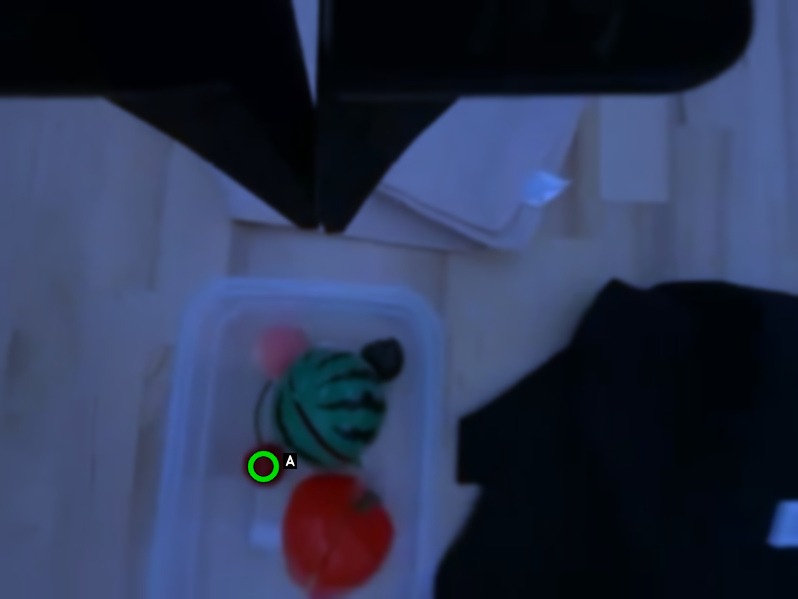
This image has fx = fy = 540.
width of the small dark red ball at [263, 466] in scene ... 23 mm.
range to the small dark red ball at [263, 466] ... 300 mm.
